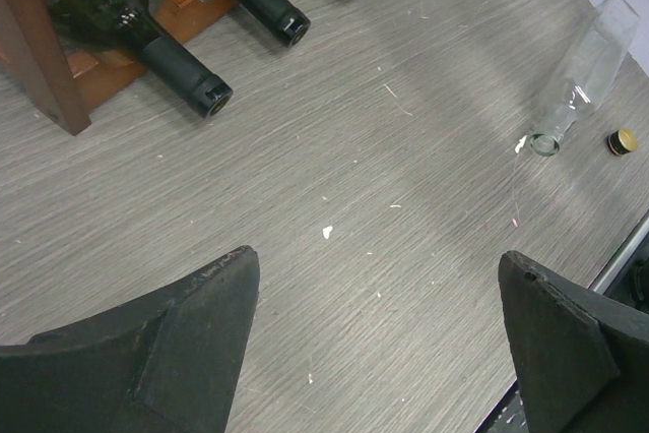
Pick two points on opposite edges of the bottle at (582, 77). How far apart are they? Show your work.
Physical size ≈ 5.9 cm
Edge pixels: (559, 63), (607, 93)
Apparent size = √((607 - 559)² + (93 - 63)²) = 57 px
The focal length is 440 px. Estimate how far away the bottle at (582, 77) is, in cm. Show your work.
Depth = focal length · physical size / apparent size = 440 · 5.9 / 57 = 45.5 cm
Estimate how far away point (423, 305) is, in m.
0.351
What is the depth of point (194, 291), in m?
0.102
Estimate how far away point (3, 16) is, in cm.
19.9
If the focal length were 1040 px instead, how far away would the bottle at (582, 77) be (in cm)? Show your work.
Depth = focal length · physical size / apparent size = 1040 · 5.9 / 57 = 107.6 cm
